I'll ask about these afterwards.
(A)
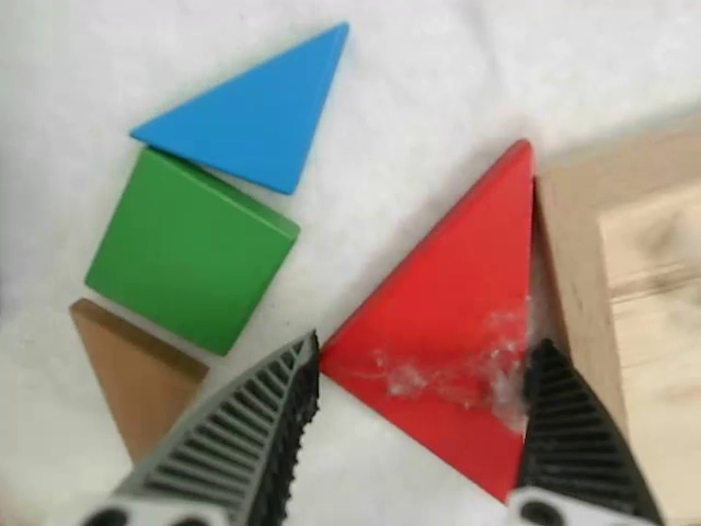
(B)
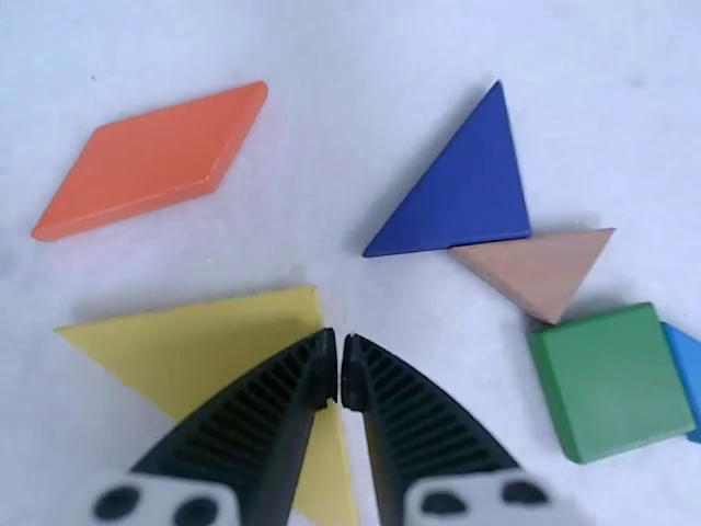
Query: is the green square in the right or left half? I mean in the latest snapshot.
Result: right
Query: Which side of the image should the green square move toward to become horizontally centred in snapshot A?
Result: right
